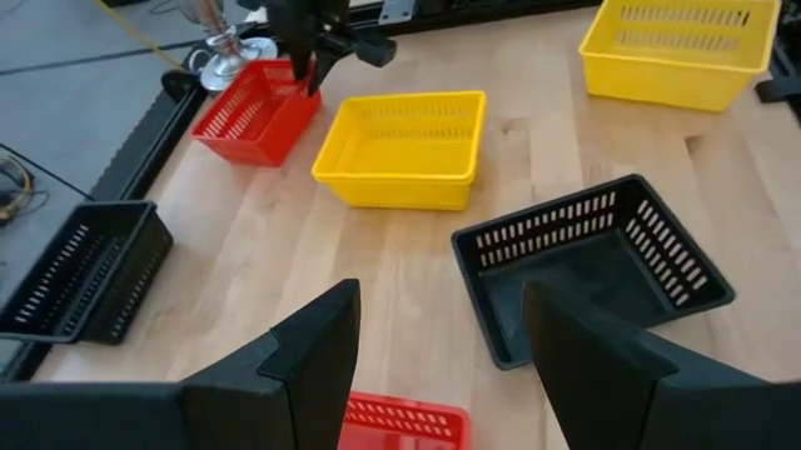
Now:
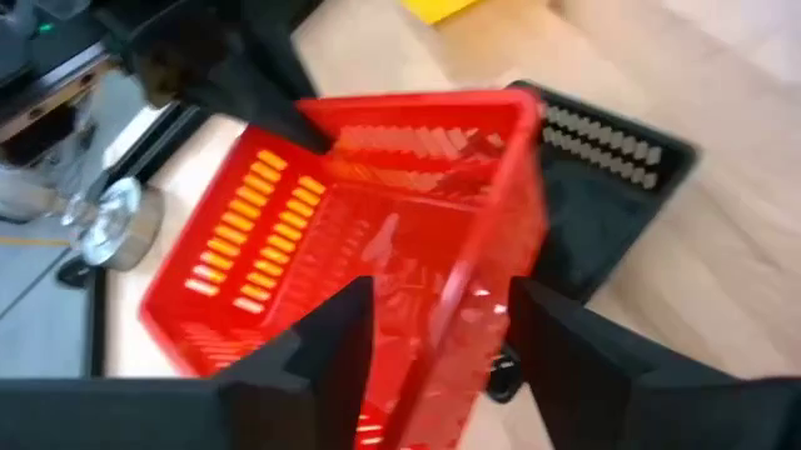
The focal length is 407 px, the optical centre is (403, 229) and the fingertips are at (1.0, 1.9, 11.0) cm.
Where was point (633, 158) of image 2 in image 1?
[685, 277]
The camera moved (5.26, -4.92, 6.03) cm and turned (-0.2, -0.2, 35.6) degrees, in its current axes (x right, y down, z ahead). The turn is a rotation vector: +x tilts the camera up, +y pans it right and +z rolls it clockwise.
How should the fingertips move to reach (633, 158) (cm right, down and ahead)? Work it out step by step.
In image 1: (685, 277)
Lens distortion: small
With the camera's turn undone = (685, 277) rotated by (0.2, 0.2, -35.6) degrees = (662, 102)
Parallax in y = 102 − 158 = -56 px
Pixels from centre = 102 − 229 = -127 px
Depth = (focal length × move down − pixels from centre × move ahead) / parallax = (407 × (-4.92) − (-127) × 6.03) / (-56) = (-2002.44 − (-765.81)) / (-56) = -1236.63 / (-56) = 22.1 cm
Right of the camera ≈ 12.7 cm
Down from the camera ≈ -3.9 cm
From the fingertips = (right, down, depth) − fingertips = (12.7, -3.9, 22.1) − (1.0, 1.9, 11.0) = (11.7, -5.8, 11.1) cm
Would the fingertips close on that exact spot? no
